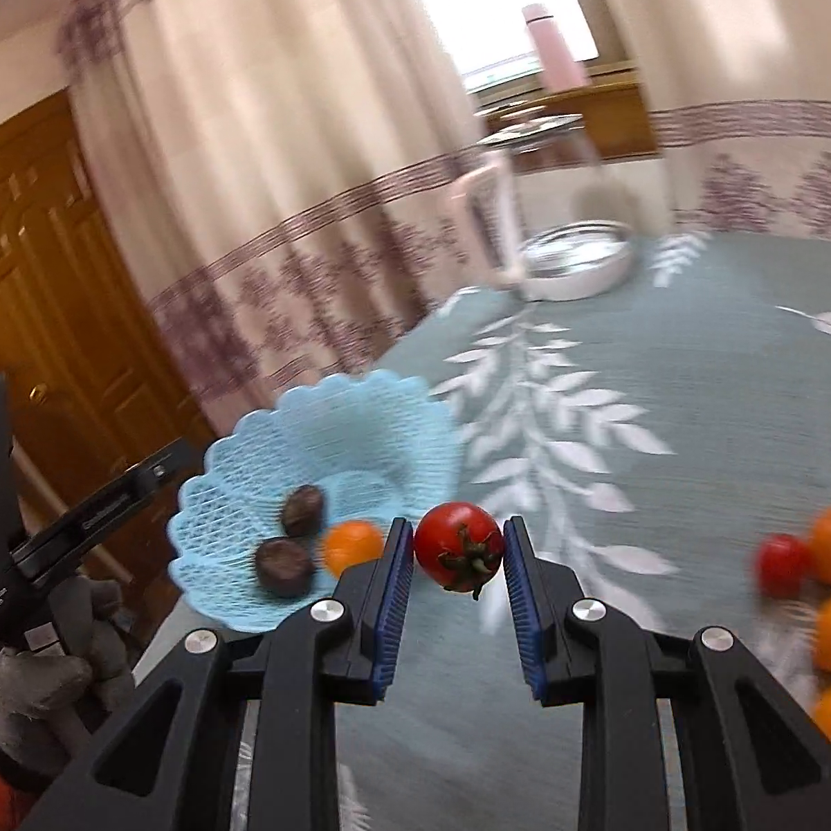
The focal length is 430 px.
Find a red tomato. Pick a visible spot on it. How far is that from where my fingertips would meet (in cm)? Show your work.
Where the fingertips would meet: at (461, 537), depth ≈ 12.9 cm
Red tomato: at (459, 540), depth ≈ 11.9 cm
Ahead = object depth - fingertip depth = 11.9 - 12.9 = -1.0 cm
Right of the fingertips ≈ -0.1 cm
Down from the fingertips ≈ -0.2 cm
Total distance = √(ahead² + right² + down²) = √((-1.0)² + (-0.1)² + (-0.2)²) = 1.0 cm
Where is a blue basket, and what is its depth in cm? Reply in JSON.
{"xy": [375, 441], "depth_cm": 32.9}
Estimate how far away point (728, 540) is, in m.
0.183
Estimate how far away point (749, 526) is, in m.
0.182
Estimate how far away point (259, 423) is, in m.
0.330
